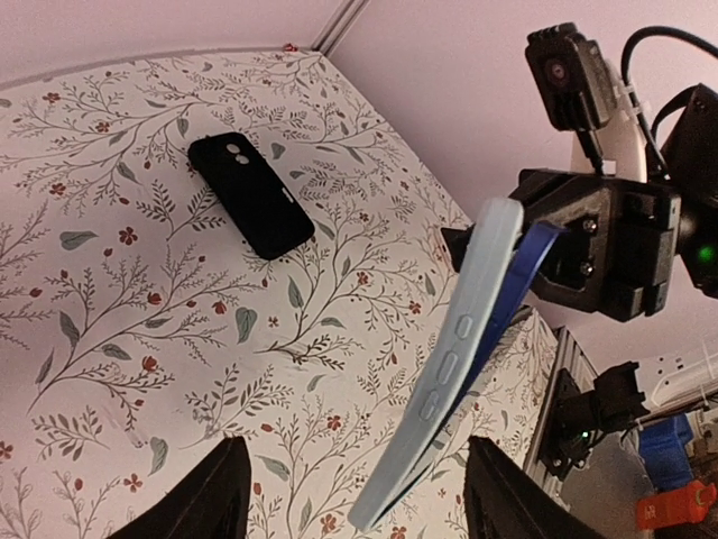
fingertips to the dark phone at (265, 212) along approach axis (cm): 29.7
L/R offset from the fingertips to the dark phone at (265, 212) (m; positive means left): 0.092
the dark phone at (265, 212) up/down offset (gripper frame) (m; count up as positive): -0.027
